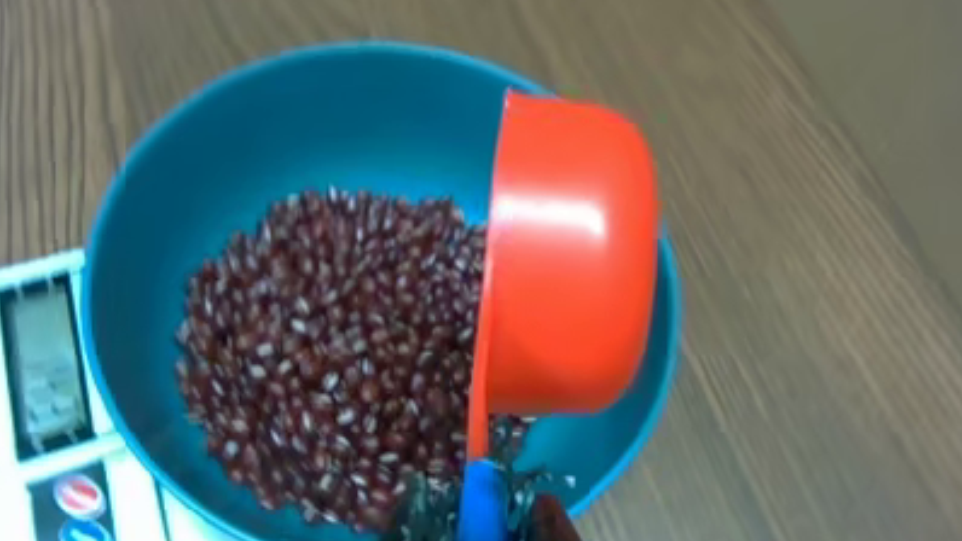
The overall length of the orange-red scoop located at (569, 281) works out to 5 cm.
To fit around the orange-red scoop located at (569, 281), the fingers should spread 3 cm.
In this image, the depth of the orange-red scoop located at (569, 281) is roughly 13 cm.
